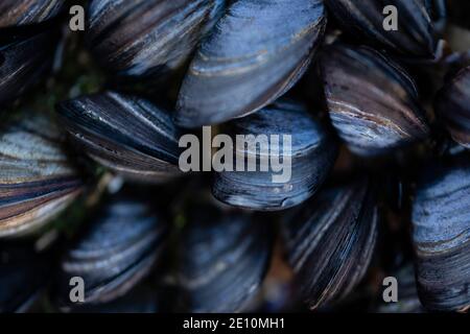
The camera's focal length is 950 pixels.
Q1. How wide does the hand have to open to take the open mussel shell near column 332, row 241? Reply in plain English.
A1. Measured across, the open mussel shell near column 332, row 241 comes to 3.0 centimeters.

Q2. What's the distance from my viewpoint to the open mussel shell near column 332, row 241? Reply in plain English.
A2. The image puts the open mussel shell near column 332, row 241 at a depth of 29.4 centimeters.

